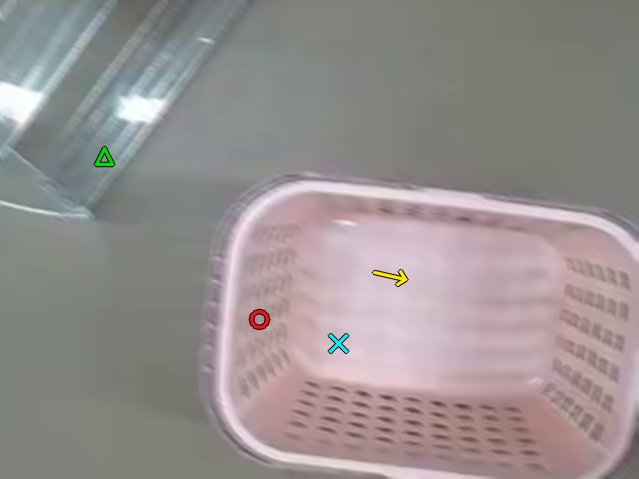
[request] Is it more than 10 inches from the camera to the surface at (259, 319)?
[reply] yes
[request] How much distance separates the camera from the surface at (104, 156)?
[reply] roughly 26.2 inches
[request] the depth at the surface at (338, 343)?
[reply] roughly 25.6 inches
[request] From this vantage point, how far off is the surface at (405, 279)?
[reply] roughly 25.2 inches
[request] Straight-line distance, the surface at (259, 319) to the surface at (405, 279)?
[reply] roughly 5.9 inches
